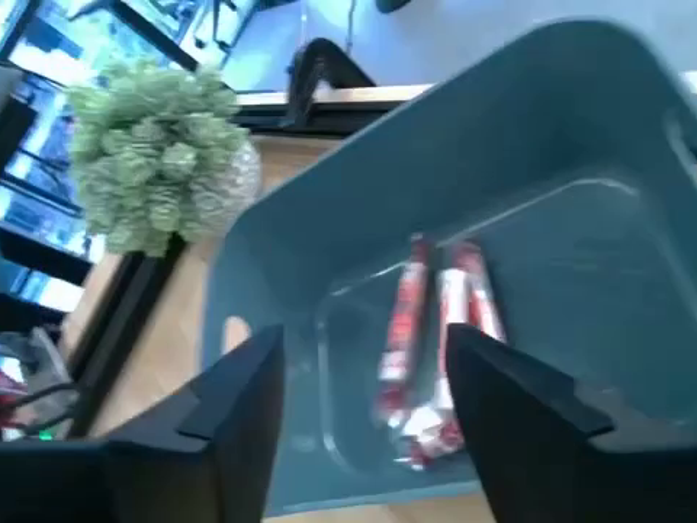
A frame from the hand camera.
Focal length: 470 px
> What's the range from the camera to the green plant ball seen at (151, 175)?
Approximately 29.3 cm.
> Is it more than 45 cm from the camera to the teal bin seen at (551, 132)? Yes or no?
No.
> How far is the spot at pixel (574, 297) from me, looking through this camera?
Approximately 20.4 cm.
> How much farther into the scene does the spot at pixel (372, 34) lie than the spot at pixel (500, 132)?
Approximately 172.6 cm.
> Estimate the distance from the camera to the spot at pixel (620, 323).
Approximately 18.8 cm.
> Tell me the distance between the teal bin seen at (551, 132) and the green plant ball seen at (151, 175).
Approximately 22.9 cm.
